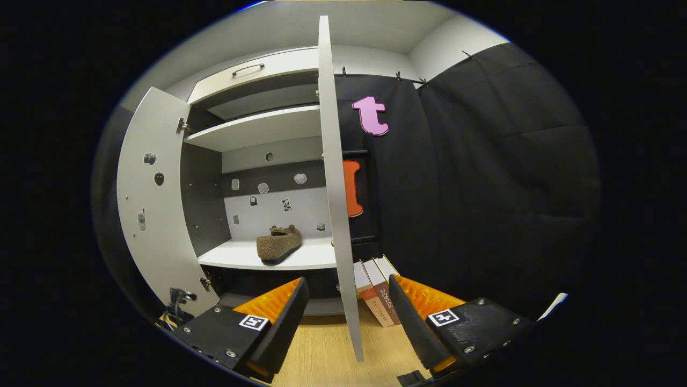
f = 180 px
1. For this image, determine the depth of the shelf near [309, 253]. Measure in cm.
Roughly 50.2 cm
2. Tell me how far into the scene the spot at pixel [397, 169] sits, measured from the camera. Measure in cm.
Roughly 88.6 cm
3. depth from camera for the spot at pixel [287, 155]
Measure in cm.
Roughly 69.3 cm
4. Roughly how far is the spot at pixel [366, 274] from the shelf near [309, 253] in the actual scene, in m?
Roughly 0.188 m
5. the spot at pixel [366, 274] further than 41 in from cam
No
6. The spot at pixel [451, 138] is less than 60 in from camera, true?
Yes
